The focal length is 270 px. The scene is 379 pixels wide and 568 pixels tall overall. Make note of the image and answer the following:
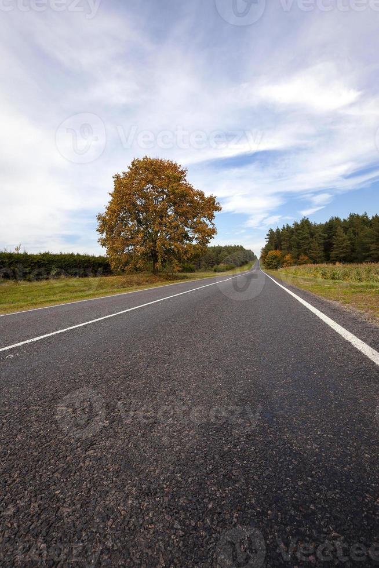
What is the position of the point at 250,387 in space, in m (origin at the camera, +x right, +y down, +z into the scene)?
(0.54, 0.91, 2.35)

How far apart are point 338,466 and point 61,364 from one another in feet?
9.28

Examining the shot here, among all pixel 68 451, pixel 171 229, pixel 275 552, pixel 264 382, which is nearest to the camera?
pixel 275 552

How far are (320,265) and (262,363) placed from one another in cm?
3192

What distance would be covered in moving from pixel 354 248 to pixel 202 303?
7515cm

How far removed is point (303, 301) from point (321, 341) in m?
4.27

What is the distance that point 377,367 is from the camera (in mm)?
2643

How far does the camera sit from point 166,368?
2.83 meters

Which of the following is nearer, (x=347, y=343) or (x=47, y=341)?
(x=347, y=343)

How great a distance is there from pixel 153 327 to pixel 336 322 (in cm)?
324

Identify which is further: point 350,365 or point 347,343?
point 347,343

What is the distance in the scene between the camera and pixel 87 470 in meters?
1.43

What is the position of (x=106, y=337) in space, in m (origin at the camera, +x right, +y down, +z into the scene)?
(-1.30, 0.84, 4.20)

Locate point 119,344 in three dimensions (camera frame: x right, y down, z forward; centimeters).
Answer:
(-99, 86, 380)

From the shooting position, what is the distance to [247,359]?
120 inches

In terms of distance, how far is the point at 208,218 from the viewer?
25422 mm

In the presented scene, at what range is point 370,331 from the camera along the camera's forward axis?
401 centimetres

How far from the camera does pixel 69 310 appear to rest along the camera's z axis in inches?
297

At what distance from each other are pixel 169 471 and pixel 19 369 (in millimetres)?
2365

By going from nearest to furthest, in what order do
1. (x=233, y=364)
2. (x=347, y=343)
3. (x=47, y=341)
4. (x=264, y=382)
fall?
(x=264, y=382), (x=233, y=364), (x=347, y=343), (x=47, y=341)

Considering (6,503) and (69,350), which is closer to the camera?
(6,503)

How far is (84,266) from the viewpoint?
23.9 m

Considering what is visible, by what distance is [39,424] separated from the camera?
6.16ft
